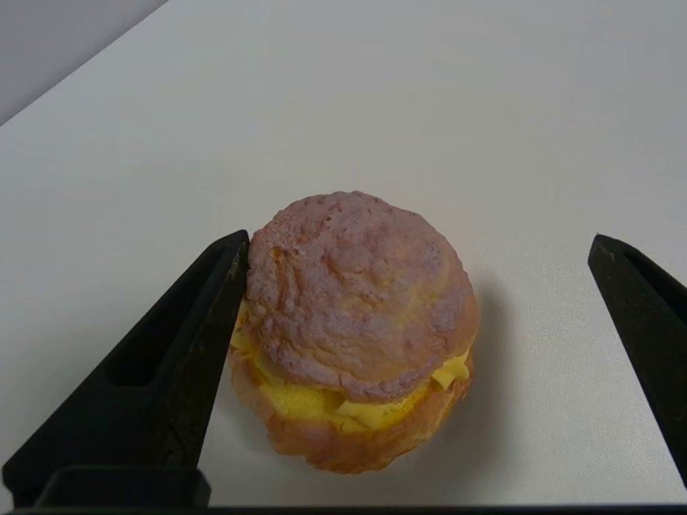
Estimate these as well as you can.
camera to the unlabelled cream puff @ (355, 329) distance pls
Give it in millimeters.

The unlabelled cream puff @ (355, 329) sits about 112 mm away.

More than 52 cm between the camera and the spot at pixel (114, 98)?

Nope.

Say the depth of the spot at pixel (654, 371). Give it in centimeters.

It's roughly 8.8 cm from the lens.

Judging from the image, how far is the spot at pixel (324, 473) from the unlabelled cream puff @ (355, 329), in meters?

My estimate is 0.073 m.

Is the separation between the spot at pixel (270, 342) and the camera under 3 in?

Nope.

